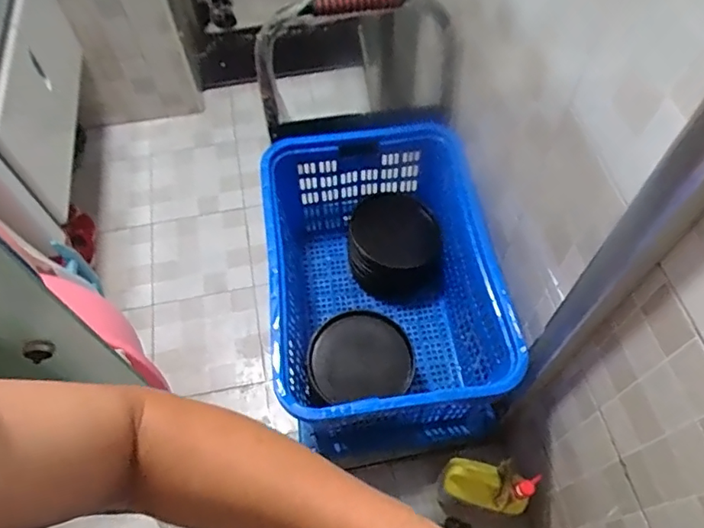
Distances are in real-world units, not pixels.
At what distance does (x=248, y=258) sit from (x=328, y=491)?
4.178 feet

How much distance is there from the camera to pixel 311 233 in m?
1.45

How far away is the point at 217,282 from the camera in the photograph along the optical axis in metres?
1.57

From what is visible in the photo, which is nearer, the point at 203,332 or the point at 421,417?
the point at 421,417

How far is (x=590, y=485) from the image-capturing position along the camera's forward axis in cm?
95.5

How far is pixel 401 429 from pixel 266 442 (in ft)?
2.88

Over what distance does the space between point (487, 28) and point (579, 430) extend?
0.77m

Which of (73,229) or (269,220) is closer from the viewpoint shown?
(269,220)

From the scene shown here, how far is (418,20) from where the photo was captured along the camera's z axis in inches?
53.22

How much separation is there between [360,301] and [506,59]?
65.4 centimetres

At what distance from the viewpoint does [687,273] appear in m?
0.60

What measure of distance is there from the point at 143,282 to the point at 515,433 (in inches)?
41.75

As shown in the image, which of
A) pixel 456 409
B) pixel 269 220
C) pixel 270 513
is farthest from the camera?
pixel 456 409

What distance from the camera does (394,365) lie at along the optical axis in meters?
1.19

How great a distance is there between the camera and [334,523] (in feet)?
1.12

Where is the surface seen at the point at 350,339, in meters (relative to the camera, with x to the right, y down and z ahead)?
(-0.003, 0.168, 1.213)

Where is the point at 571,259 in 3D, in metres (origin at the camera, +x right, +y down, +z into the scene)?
(0.345, -0.008, 0.855)

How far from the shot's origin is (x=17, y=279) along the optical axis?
46.5 cm

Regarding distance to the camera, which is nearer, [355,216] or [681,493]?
[681,493]

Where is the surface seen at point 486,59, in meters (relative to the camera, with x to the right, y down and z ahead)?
(0.276, -0.419, 1.112)

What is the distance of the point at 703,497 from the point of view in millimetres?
652

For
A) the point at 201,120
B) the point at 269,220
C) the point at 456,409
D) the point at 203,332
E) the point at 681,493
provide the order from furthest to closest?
the point at 201,120 → the point at 203,332 → the point at 456,409 → the point at 269,220 → the point at 681,493
